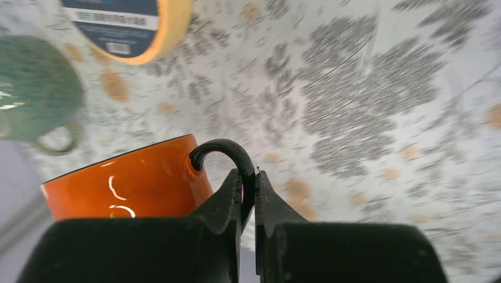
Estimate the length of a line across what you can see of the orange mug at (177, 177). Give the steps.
True size ≈ 10.4 cm
Edge pixels: (52, 213), (248, 157)
Apparent size = sqrt((248 - 52)^2 + (213 - 157)^2) = 204 px
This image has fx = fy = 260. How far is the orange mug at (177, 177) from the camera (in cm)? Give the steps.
Distance = focal length * true size / apparent size = 260 * 10.4 / 204 = 13.3 cm
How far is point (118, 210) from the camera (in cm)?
12.0
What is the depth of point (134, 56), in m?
0.210
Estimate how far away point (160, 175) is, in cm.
12.8
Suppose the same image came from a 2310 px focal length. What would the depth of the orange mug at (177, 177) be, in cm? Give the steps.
Distance = focal length * true size / apparent size = 2310 * 10.4 / 204 = 117.8 cm
